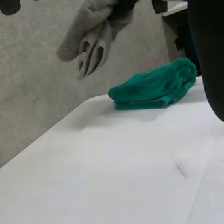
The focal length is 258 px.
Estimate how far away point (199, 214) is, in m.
0.31
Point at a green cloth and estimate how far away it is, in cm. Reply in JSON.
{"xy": [154, 86], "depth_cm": 63.0}
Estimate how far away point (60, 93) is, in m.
0.93
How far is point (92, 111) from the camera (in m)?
0.85
